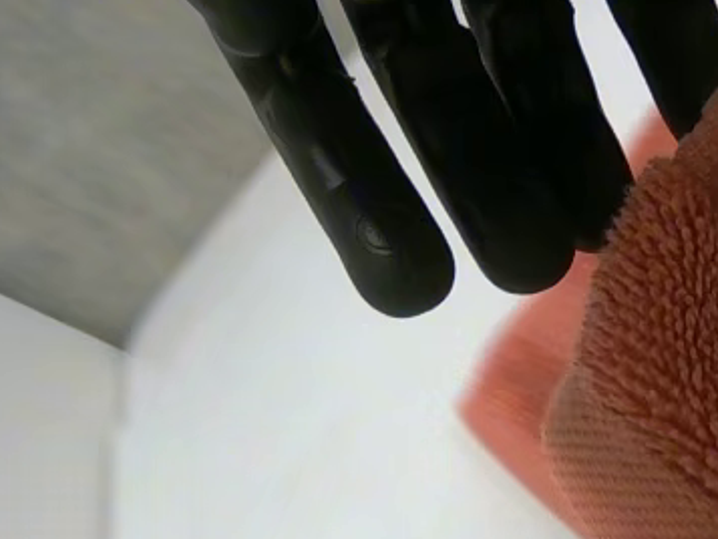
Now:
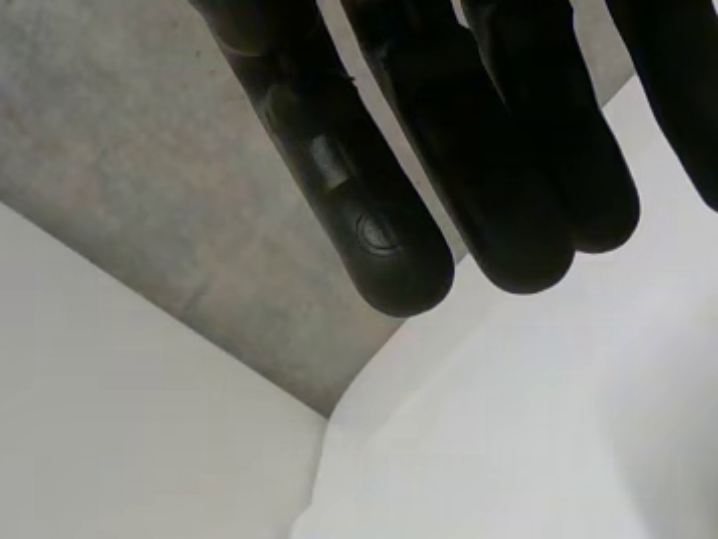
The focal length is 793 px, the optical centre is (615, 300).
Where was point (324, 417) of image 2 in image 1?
[119, 349]
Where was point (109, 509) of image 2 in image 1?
out of view
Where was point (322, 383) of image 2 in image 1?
[113, 317]
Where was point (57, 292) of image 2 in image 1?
out of view
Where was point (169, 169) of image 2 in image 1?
out of view
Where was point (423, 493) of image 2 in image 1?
[240, 383]
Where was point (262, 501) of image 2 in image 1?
[77, 424]
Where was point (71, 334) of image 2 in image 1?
out of view
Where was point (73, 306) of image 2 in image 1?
out of view
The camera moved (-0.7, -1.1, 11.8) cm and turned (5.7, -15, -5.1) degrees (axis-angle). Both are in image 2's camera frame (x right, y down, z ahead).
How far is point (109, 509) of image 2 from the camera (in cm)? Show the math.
Match in image 1: out of view, so can't triangulate
Estimated depth ~ 41.1 cm
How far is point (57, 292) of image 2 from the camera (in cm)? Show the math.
Match in image 1: out of view, so can't triangulate
Estimated depth ~ 52.4 cm
